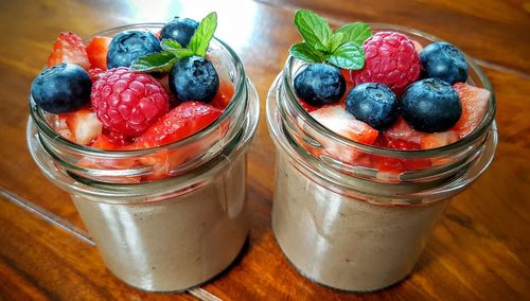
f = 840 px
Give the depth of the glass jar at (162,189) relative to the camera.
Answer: I'd say 10.2 inches.
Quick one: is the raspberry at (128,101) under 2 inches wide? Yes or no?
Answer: Yes
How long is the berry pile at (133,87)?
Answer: Somewhere around 2.4 inches.
